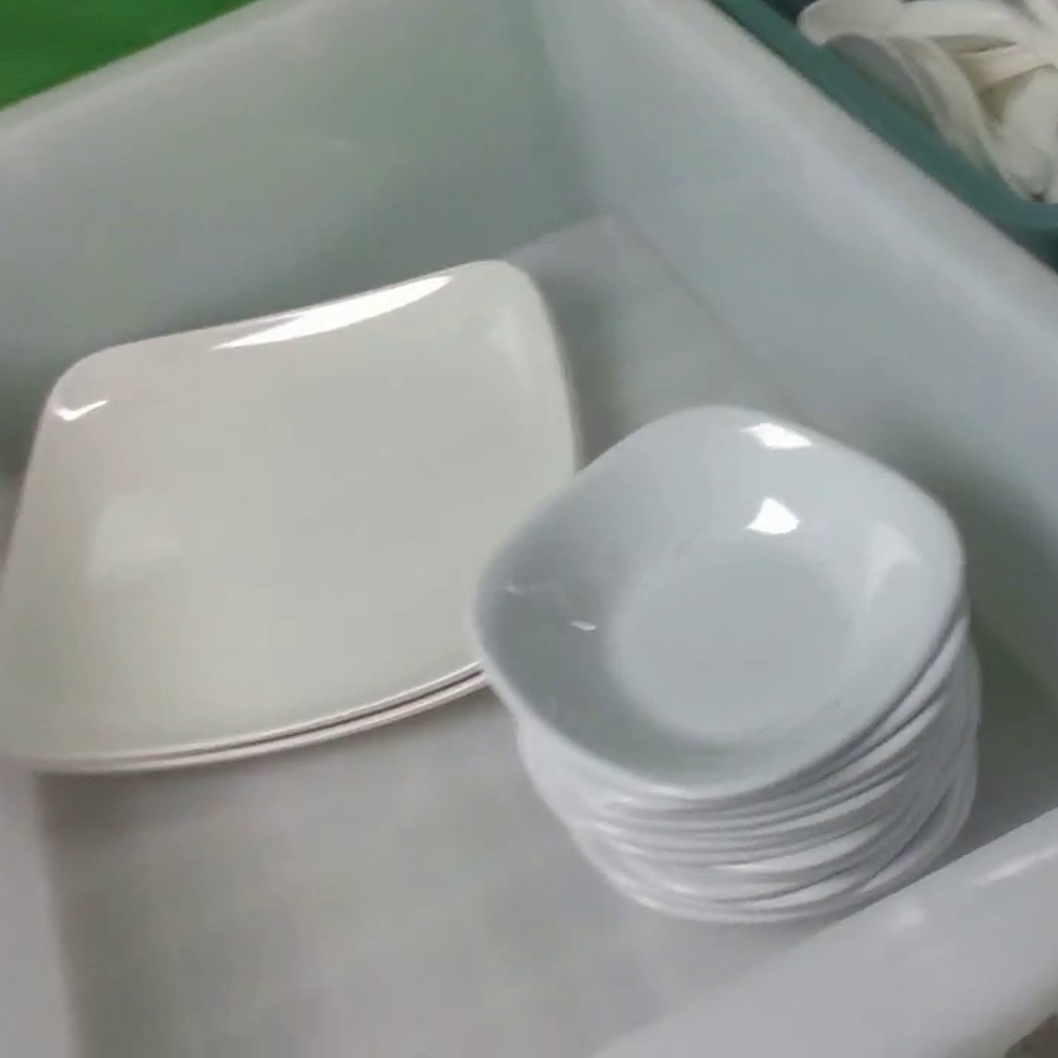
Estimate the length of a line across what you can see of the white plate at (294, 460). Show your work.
Physical size ≈ 24.4 cm
Edge pixels: (0, 588), (577, 453)
Apparent size = sqrt((577 - 0)^2 + (588 - 453)^2) = 593 px
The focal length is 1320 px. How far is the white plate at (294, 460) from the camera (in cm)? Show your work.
Distance from the camera = focal length * physical size / apparent size = 1320 * 24.4 / 593 = 54.3 cm
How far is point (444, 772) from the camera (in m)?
0.477
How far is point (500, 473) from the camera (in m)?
0.551
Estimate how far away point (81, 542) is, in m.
0.566
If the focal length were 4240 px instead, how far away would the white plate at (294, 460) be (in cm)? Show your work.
Distance from the camera = focal length * physical size / apparent size = 4240 * 24.4 / 593 = 174.5 cm
